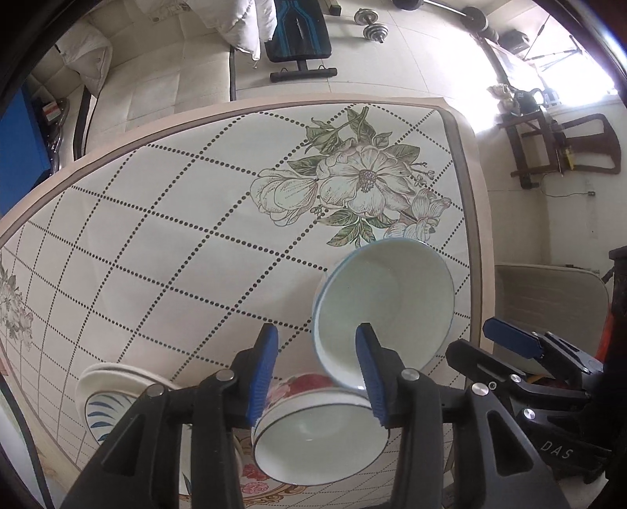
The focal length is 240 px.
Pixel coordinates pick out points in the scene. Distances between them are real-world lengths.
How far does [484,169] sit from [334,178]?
144.1 cm

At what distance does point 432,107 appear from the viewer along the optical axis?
21.4 centimetres

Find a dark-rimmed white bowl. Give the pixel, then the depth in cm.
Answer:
[321,443], 18.7 cm

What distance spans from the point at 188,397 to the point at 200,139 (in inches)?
7.62

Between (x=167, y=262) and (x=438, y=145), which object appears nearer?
(x=167, y=262)

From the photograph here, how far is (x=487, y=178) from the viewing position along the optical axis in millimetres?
1109

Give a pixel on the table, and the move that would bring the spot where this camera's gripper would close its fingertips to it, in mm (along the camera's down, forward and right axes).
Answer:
(176, 219), offset (-74, 45, -116)

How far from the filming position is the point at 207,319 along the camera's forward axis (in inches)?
7.52

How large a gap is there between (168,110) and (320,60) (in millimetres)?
824

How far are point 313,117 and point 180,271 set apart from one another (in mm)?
178

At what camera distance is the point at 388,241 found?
0.503ft

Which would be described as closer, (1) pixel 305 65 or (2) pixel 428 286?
(2) pixel 428 286

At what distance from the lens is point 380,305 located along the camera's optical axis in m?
0.203

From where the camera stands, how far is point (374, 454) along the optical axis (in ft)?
0.528

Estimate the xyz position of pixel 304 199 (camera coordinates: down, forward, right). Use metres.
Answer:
(-0.056, 0.196, -0.009)

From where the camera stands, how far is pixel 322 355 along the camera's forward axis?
0.502 feet

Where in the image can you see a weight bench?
(298, 39)

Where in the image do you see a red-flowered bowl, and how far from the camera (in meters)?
[302,386], 0.166 meters

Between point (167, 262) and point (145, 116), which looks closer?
point (167, 262)

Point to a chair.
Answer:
(564, 145)

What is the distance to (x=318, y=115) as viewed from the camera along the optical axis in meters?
0.186

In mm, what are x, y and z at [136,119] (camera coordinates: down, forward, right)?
(-353, 372, -429)
